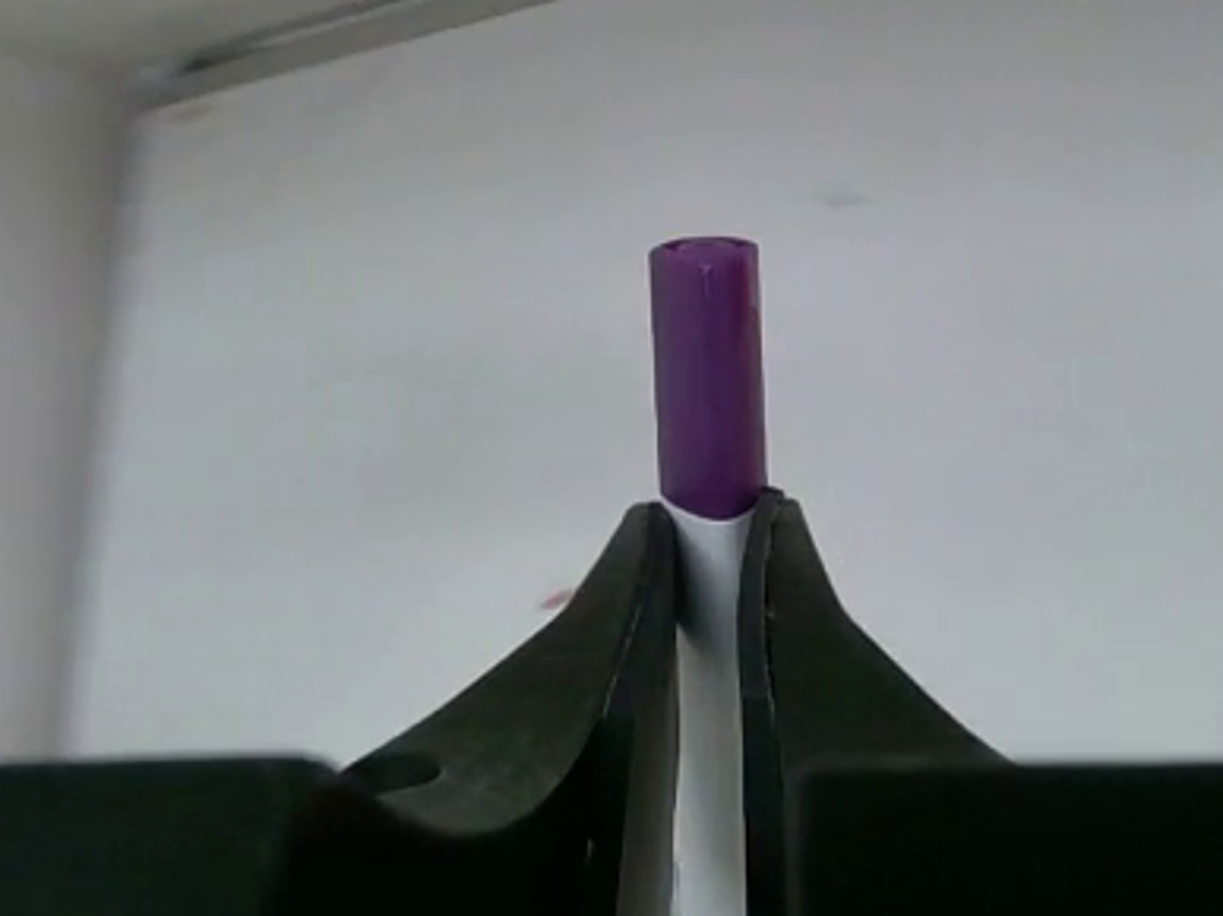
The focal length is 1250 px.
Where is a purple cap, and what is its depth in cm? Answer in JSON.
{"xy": [703, 279], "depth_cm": 12.8}
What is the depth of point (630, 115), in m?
0.550
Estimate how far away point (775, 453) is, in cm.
48.7
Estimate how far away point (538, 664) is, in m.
0.094
